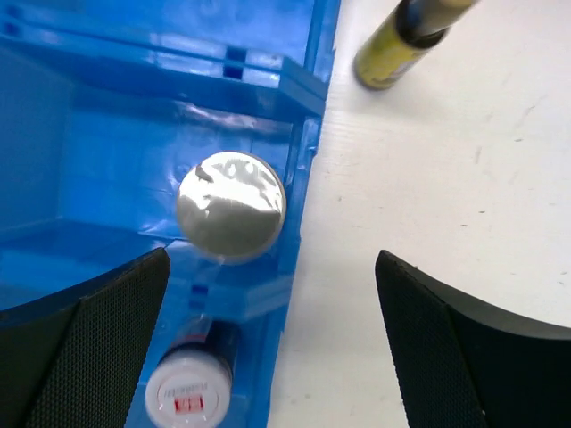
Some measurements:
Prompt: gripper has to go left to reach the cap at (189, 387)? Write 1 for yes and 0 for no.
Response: 1

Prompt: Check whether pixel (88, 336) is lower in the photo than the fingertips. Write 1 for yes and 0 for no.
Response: 1

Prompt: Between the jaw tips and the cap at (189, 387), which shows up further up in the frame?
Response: the jaw tips

